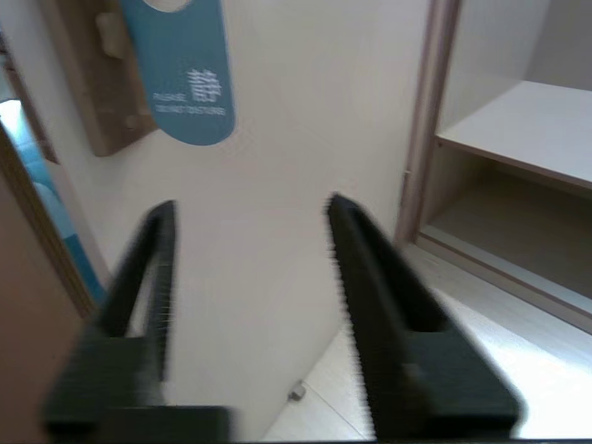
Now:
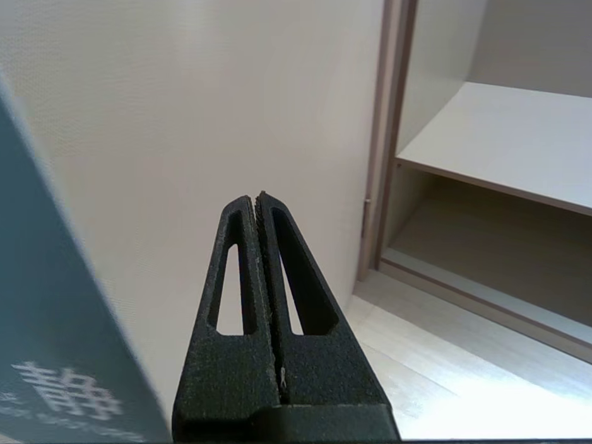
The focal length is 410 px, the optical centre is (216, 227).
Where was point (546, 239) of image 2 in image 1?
[586, 233]
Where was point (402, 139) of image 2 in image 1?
[445, 120]
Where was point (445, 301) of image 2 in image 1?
[474, 275]
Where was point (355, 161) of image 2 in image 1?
[396, 130]
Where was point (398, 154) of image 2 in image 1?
[439, 133]
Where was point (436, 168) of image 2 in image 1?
[472, 147]
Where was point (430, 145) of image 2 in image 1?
[476, 129]
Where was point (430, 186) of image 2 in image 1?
[478, 175]
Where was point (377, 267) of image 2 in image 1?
[414, 240]
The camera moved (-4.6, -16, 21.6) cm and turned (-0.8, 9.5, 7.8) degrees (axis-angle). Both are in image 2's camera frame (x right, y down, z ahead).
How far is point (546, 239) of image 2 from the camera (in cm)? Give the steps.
Same point in image 1: (586, 233)
Lens distortion: too large to triangulate
Depth: about 107.2 cm
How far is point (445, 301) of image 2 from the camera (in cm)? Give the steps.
Same point in image 1: (474, 275)
Lens distortion: small
Corrected for the turn = (474, 275) rotated by (0.8, -9.5, -7.8) degrees = (391, 237)
Shift in y = 237 - 301 = -64 px
Pixels from centre = 237 - 227 = 10 px
Depth = (focal length * move down - pixels from centre * move ahead) / shift = (410 * (-16) - 10 * 21.6) / (-64) = (-6560 - 216) / (-64) = -6776 / (-64) = 105.9 cm
